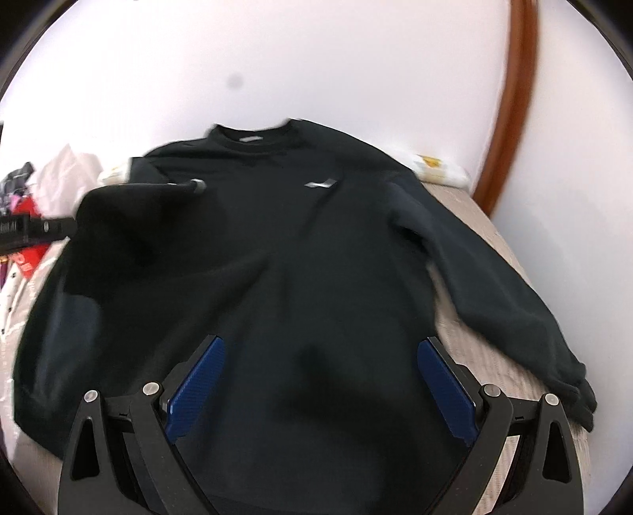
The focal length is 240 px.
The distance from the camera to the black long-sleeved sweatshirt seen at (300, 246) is 27.8 cm.
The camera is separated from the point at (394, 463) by 12.8 cm.
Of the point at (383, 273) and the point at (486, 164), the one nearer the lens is the point at (383, 273).
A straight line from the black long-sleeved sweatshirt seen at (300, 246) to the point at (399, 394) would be 18.8 cm long.
